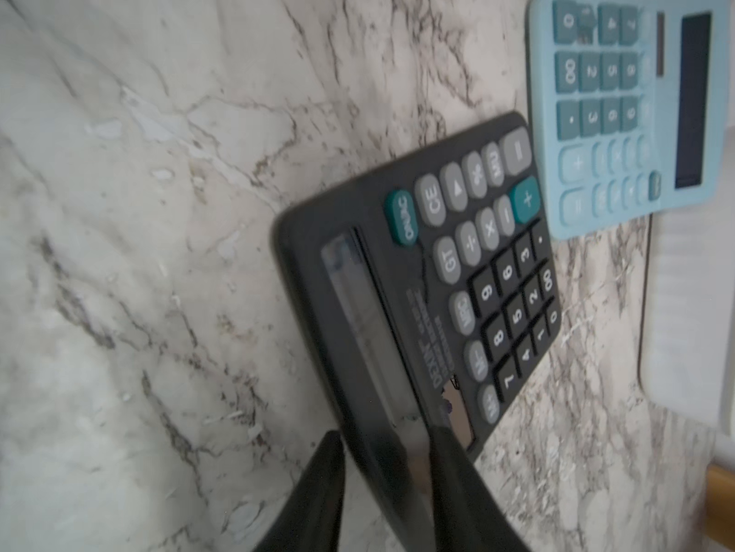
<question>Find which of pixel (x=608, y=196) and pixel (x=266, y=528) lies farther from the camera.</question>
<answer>pixel (x=608, y=196)</answer>
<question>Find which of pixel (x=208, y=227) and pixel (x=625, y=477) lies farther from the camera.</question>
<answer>pixel (x=625, y=477)</answer>
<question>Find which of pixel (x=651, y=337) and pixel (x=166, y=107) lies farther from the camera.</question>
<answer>pixel (x=651, y=337)</answer>
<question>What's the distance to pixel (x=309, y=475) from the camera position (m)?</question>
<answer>about 0.078 meters</answer>
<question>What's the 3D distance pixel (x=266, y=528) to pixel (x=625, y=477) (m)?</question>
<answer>about 0.342 meters</answer>
